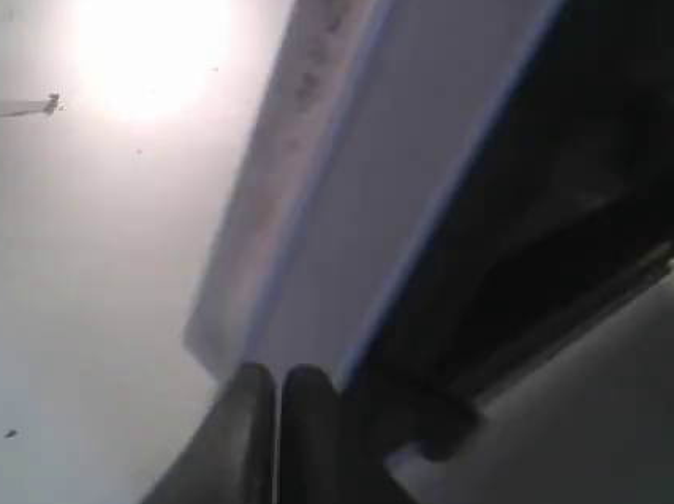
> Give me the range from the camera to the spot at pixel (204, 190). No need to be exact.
15 in.
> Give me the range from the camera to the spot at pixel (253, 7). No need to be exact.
24 in.
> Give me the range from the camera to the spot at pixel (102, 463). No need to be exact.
10 in.
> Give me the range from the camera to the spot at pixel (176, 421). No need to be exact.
11 in.
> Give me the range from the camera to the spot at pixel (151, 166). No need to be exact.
15 in.
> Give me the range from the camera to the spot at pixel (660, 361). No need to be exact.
16 in.
